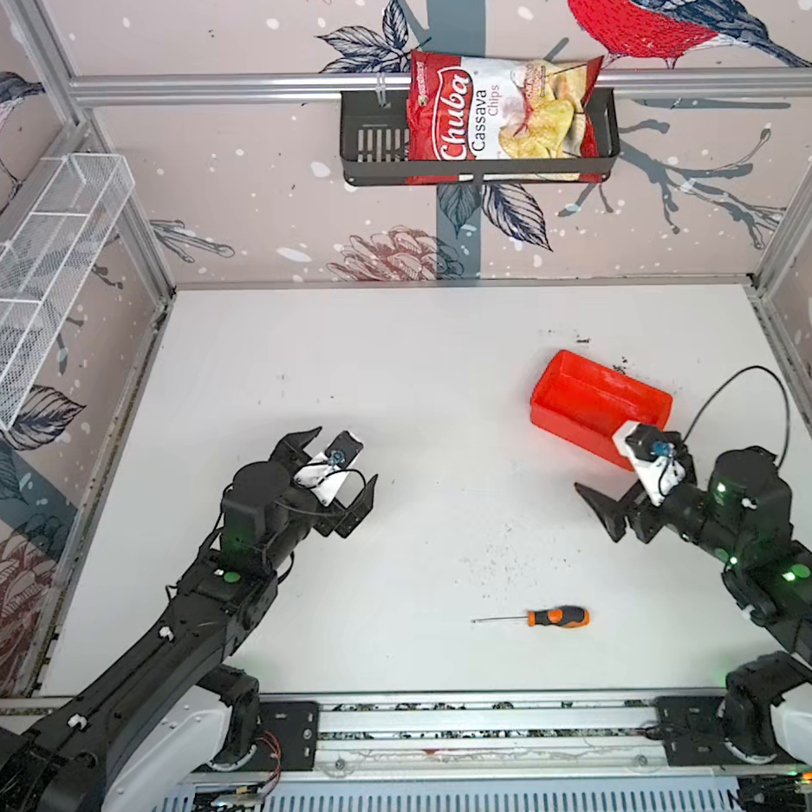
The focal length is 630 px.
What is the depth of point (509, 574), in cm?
87.6
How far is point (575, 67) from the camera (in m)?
0.866
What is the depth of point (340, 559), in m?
0.908
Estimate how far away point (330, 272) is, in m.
1.261
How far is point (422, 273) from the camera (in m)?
1.262
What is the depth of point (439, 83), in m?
0.878
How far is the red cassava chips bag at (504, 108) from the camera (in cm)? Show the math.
Endpoints: (503, 160), (505, 57)
Real size ≈ 13.7 cm
Size in pixels = √((505 - 503)² + (160 - 57)²) = 103 px
Depth = focal length × real size / size in pixels = 630 × 13.7 / 103 = 83.8 cm
